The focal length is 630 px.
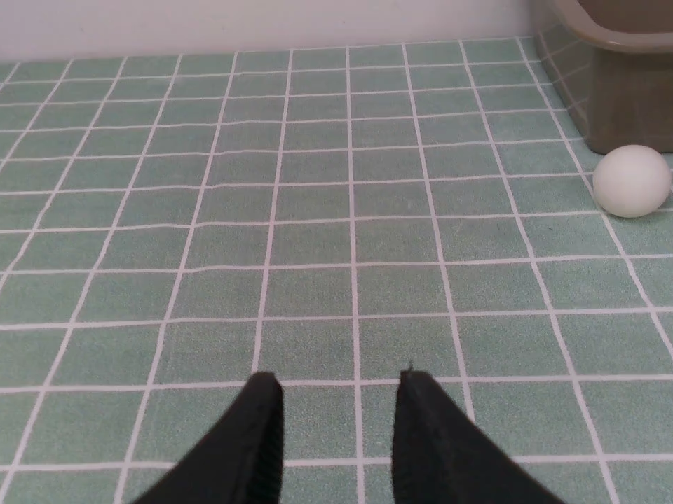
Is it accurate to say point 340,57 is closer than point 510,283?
No

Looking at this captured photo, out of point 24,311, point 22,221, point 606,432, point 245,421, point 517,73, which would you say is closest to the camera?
point 245,421

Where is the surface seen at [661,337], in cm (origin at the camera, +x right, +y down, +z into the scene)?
(14.8, 3.9, 29.2)

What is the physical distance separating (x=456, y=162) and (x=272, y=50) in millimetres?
228

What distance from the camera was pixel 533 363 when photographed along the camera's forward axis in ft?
0.929

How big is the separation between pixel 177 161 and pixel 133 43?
0.603ft

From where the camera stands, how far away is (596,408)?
26.2 centimetres

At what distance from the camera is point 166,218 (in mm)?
372

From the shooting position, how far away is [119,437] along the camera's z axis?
0.861 ft

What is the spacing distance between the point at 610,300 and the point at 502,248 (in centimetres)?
5.9

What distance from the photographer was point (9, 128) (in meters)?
0.455

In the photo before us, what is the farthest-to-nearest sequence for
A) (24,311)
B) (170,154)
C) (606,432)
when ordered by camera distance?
1. (170,154)
2. (24,311)
3. (606,432)

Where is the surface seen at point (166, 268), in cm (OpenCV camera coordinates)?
(-9.2, 0.9, 34.0)

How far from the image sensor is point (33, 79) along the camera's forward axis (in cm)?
51.4

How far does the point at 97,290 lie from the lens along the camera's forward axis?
1.076ft

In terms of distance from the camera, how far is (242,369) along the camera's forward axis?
28.8cm

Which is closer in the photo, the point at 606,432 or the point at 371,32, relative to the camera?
the point at 606,432

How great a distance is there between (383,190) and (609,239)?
0.421ft

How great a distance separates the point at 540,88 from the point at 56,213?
34.7cm

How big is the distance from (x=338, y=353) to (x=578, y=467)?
11.0cm

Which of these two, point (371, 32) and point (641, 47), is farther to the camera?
point (371, 32)

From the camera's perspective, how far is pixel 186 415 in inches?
10.65

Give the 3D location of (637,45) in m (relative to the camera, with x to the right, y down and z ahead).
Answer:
(0.152, -0.105, 0.326)
